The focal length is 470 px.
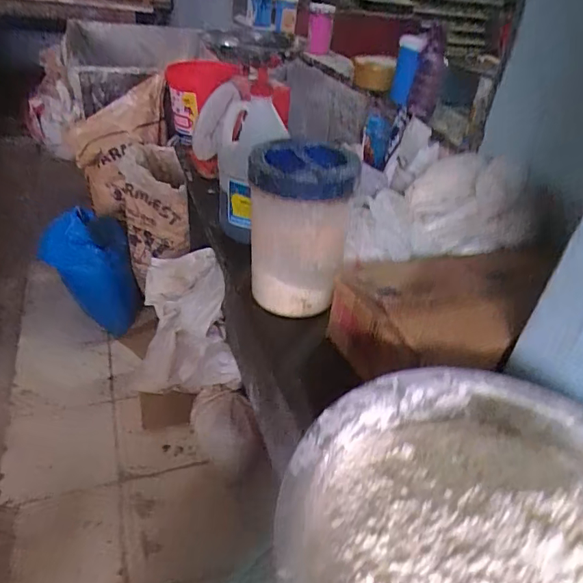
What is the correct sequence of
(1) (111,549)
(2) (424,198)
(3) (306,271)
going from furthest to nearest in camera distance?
(1) (111,549) → (2) (424,198) → (3) (306,271)

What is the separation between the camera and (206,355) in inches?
55.37

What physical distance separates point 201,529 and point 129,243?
0.999 m

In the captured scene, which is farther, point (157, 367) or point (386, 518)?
point (157, 367)

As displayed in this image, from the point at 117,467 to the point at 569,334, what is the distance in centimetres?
126.7

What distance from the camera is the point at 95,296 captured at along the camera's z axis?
177.3cm

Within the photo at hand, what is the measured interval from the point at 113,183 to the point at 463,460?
5.694 ft

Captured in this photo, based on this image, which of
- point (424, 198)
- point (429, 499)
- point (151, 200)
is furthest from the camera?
point (151, 200)

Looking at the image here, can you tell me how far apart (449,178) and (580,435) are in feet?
1.828

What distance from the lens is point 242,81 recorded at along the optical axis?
1.175 metres

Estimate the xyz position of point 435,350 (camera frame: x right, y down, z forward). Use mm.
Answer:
(178, 73, 586)

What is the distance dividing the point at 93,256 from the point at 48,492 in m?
0.764

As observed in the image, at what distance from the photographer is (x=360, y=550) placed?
36.9 centimetres

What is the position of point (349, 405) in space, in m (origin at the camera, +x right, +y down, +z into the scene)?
(0.054, 0.105, 0.440)

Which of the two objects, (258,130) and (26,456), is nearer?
(258,130)

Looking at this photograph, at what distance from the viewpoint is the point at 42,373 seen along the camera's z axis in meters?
1.624

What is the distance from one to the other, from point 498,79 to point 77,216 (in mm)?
1315

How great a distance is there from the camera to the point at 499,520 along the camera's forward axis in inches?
13.03

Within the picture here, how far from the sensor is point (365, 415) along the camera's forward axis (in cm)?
45.1

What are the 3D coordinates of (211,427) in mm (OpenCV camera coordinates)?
(-238, 405, 1420)

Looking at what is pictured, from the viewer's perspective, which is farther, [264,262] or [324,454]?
[264,262]

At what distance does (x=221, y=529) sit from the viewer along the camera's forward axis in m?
1.203

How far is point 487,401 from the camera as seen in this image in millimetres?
476
